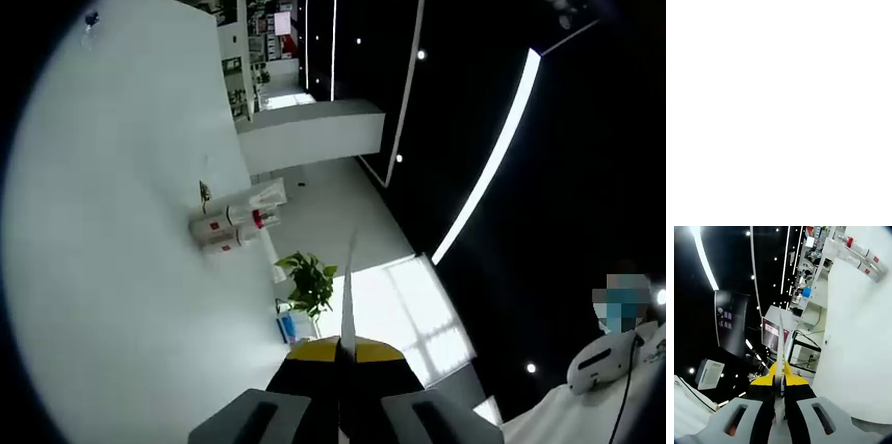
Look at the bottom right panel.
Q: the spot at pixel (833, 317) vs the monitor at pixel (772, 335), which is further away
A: the monitor at pixel (772, 335)
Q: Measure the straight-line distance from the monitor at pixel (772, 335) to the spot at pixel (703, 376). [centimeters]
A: 246.9 centimeters
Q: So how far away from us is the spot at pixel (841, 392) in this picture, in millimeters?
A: 205 millimeters
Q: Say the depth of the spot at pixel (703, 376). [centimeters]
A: 170.3 centimeters
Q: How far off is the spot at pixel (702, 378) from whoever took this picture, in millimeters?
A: 1673 millimeters
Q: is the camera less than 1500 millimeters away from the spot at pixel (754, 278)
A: no
